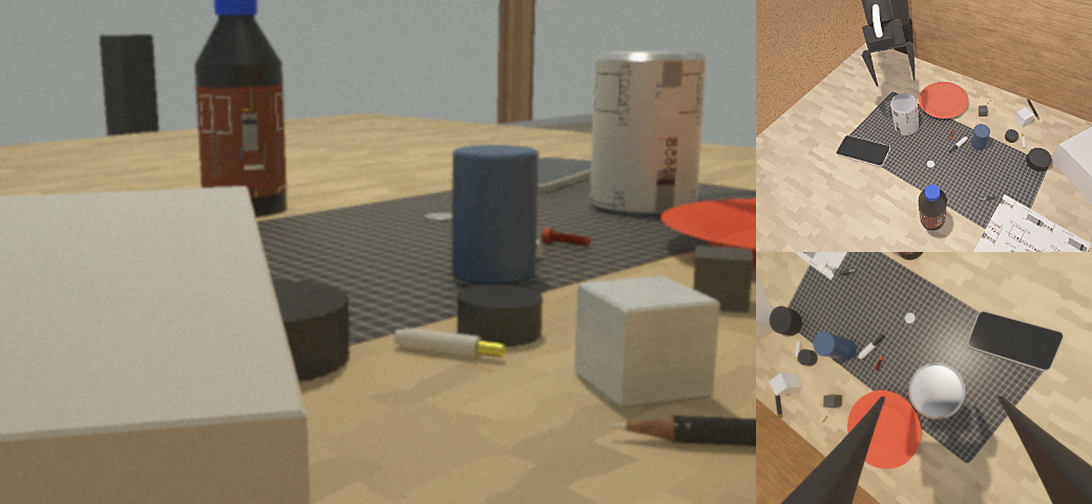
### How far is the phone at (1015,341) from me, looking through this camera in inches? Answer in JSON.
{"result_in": 10.9}

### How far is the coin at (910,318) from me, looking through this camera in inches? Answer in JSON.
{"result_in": 12.5}

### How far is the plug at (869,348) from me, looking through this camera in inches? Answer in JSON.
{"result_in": 12.8}

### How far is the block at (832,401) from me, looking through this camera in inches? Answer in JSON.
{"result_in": 13.0}

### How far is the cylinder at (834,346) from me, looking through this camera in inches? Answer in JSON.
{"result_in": 11.0}

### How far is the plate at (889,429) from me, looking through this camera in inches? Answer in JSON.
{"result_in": 13.0}

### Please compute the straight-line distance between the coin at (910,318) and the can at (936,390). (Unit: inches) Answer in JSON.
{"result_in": 7.3}

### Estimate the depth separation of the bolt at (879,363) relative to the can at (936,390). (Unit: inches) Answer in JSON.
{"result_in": 5.0}

